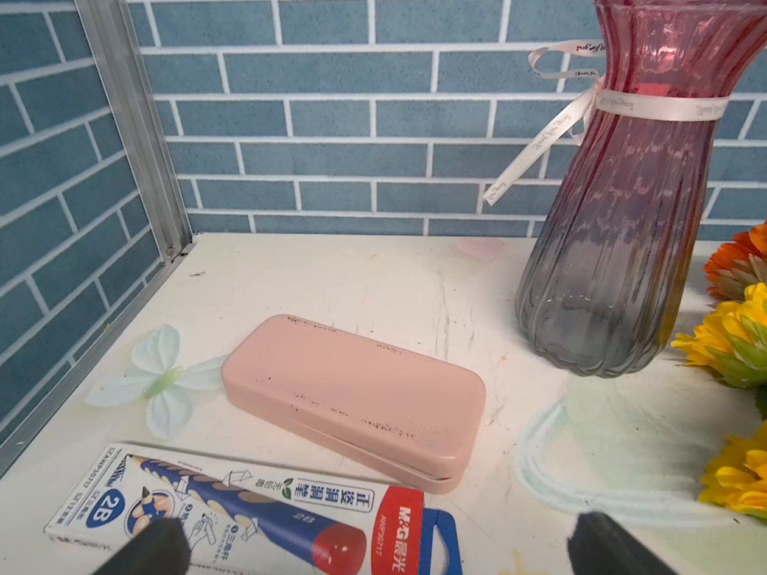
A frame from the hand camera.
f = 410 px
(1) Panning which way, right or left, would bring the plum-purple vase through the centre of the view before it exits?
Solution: Right.
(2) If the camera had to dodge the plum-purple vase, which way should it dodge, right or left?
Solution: Left.
